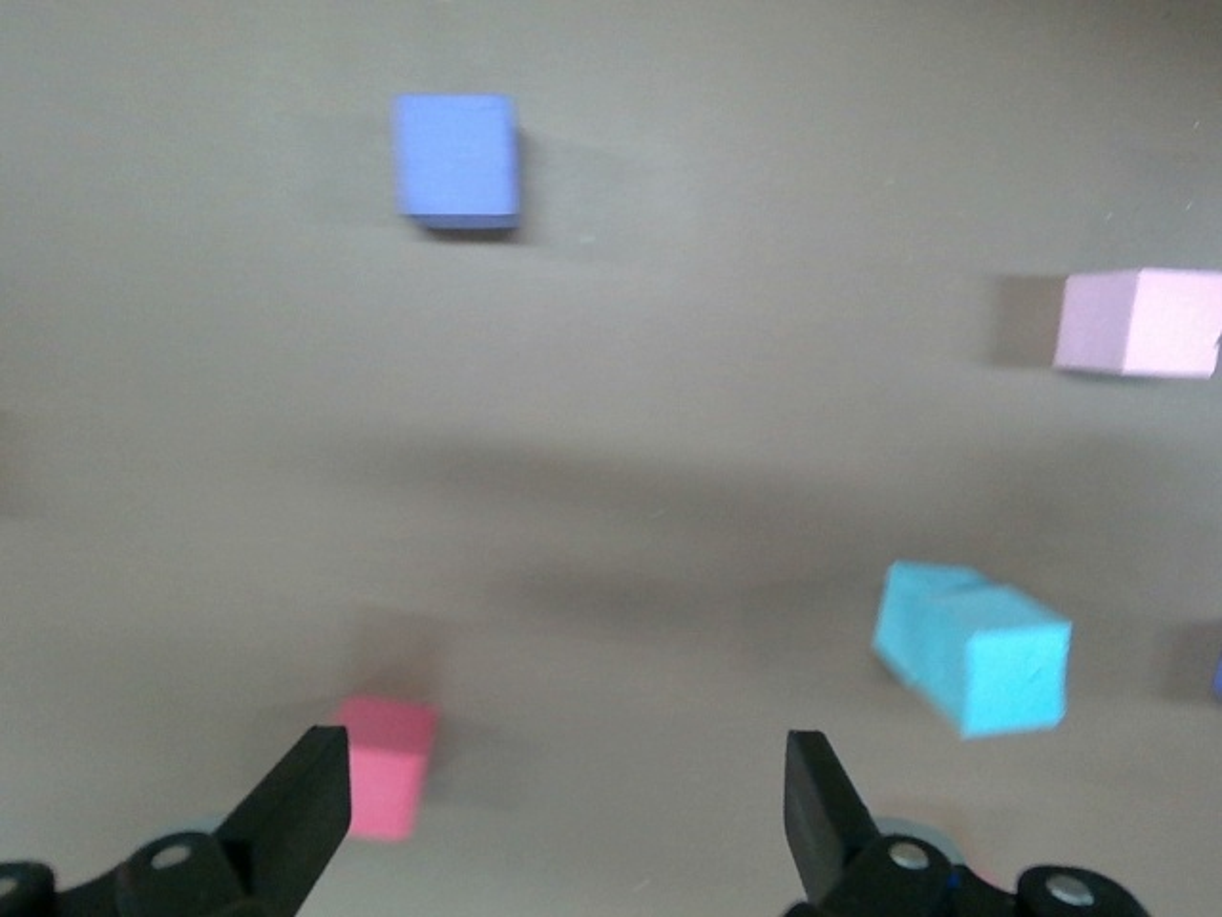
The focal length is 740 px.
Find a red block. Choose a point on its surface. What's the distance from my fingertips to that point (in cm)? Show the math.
Where the fingertips would meet: pixel (570, 746), depth: about 16.4 cm
Red block: pixel (388, 730), depth: about 46.8 cm
Ahead = object depth - fingertip depth = 46.8 - 16.4 = 30.4 cm
Right of the fingertips: about -13.5 cm
Down from the fingertips: about 10.5 cm
Straight-line distance = sqrt(ahead^2 + right^2 + down^2) = sqrt(30.4^2 + (-13.5)^2 + 10.5^2) = 34.9 cm
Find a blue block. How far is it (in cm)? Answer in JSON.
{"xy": [969, 640], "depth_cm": 40.8}
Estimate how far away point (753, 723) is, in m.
0.530
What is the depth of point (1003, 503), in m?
0.511
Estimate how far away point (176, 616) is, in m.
0.479
